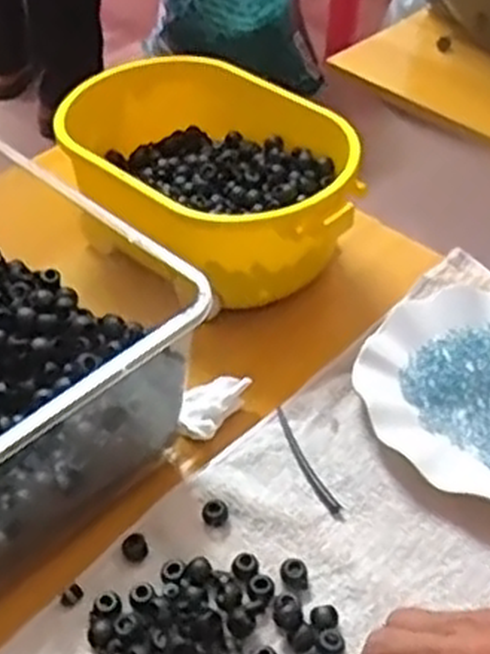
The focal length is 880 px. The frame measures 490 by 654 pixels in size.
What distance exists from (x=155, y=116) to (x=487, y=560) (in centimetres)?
44.6

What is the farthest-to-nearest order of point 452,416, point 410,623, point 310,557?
point 452,416 → point 310,557 → point 410,623

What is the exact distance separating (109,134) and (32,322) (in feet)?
0.834

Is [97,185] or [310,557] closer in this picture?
[310,557]

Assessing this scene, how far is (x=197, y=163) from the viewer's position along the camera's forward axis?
721 mm

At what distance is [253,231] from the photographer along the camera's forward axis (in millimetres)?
587

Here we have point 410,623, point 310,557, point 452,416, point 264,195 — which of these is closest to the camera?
point 410,623

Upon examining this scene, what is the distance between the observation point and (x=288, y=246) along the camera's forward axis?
59.4 centimetres

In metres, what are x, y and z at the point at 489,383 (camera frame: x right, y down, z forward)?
(0.165, 0.038, 0.590)

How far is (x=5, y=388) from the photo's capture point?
0.531 meters

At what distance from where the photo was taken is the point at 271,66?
69.18 inches

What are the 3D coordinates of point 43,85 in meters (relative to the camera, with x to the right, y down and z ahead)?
(-0.392, -0.471, 1.712)

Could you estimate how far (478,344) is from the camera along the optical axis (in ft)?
2.009

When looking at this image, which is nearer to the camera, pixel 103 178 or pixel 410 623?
pixel 410 623

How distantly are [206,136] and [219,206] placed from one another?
10.2 centimetres

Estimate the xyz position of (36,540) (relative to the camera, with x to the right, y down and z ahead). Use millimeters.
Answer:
(-126, 129, 532)

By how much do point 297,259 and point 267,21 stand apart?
119.2cm

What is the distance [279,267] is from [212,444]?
0.429ft

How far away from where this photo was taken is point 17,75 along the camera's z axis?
179.1 centimetres

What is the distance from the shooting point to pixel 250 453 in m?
0.559

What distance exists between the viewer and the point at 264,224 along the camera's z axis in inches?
22.97

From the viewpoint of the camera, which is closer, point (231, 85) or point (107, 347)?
point (107, 347)

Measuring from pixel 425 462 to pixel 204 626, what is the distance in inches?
7.03
